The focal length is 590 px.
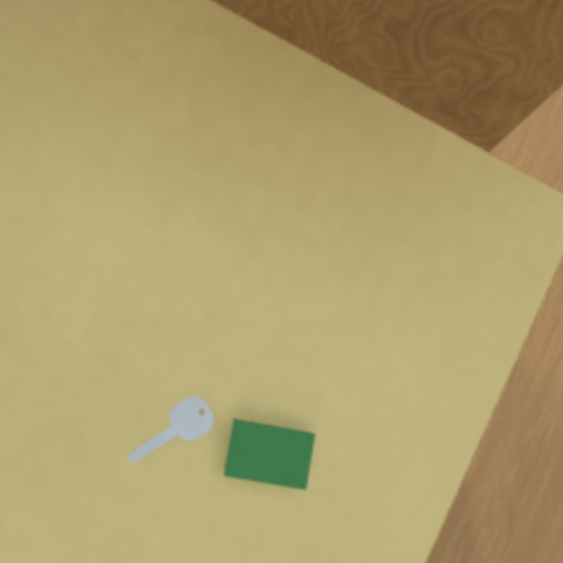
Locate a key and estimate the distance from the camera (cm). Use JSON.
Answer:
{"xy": [180, 425], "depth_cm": 34.5}

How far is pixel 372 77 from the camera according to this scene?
0.81 meters

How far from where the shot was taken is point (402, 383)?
0.37 meters

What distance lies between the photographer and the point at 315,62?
1.345ft

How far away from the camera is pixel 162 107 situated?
1.280ft

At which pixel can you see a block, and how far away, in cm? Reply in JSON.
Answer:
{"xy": [269, 453], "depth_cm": 33.2}

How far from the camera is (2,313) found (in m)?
0.35

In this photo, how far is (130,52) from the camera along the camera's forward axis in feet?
1.30

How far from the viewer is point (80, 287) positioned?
359 millimetres

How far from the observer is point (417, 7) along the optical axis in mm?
671
